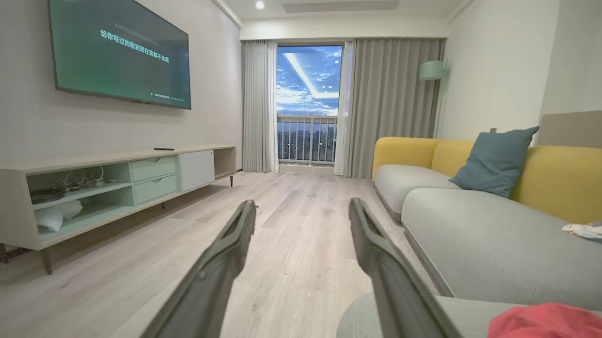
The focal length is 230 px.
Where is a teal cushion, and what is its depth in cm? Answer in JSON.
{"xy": [490, 172], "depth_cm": 142.3}
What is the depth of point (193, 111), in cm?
250.7
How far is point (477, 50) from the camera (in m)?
2.547
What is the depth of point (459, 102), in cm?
288.5
